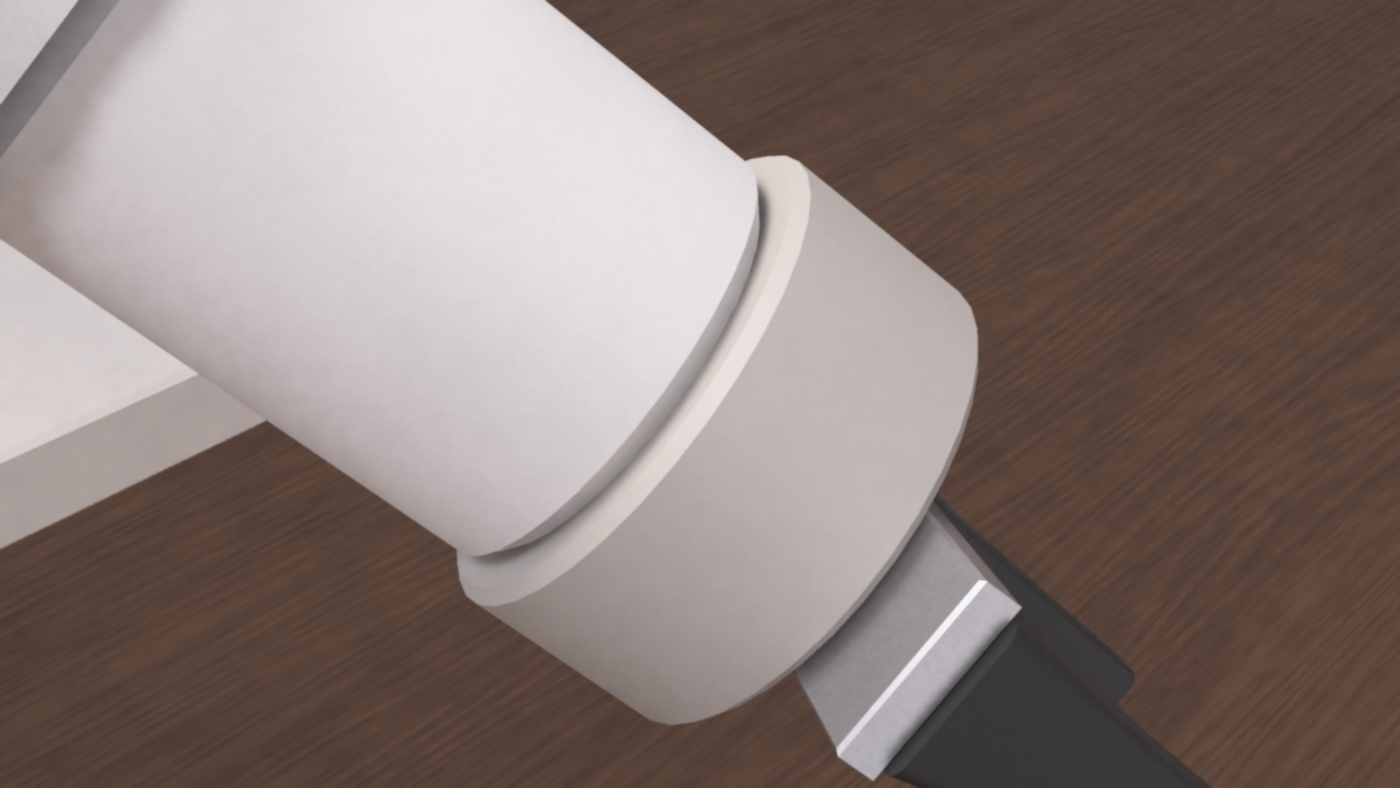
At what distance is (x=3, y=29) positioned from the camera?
0.630 ft

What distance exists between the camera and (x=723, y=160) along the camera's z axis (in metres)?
0.24

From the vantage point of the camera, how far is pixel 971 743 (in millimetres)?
217

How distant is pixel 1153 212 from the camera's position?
2.51 metres

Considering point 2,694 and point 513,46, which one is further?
point 2,694

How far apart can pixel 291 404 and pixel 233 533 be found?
1.67 meters

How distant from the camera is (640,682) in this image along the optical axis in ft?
0.78

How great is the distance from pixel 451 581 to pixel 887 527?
1600mm

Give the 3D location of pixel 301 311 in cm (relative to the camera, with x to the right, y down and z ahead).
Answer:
(-4.1, -0.8, 21.3)

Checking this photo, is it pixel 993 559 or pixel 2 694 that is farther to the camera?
pixel 2 694

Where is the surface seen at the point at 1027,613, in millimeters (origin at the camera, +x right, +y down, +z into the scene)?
(48, 32, 303)

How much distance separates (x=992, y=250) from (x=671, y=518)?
221.3 centimetres

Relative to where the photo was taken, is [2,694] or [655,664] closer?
[655,664]

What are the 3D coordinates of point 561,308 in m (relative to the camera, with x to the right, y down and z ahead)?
(-0.014, -0.009, 0.217)

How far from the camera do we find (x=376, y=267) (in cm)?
21.1

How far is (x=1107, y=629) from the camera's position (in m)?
1.80

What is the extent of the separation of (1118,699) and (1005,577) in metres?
0.03

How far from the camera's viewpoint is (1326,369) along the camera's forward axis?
7.256ft

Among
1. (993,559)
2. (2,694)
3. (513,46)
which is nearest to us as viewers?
(513,46)

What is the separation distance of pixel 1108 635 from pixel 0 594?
0.94 metres

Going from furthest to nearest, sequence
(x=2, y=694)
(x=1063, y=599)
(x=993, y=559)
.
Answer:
(x=1063, y=599) > (x=2, y=694) > (x=993, y=559)

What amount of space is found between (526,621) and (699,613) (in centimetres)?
2.2

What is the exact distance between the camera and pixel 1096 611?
1.82m
